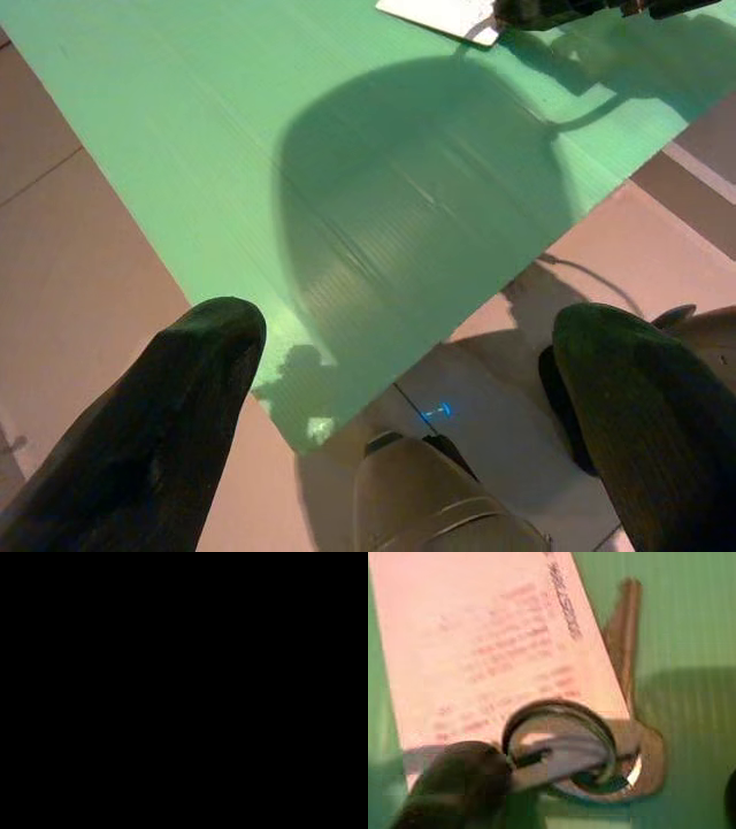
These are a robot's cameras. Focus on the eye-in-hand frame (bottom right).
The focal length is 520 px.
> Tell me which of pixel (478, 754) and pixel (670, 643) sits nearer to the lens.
Pixel (478, 754).
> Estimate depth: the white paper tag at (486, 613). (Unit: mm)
124 mm.
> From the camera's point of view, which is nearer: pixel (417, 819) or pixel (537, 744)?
Pixel (417, 819).
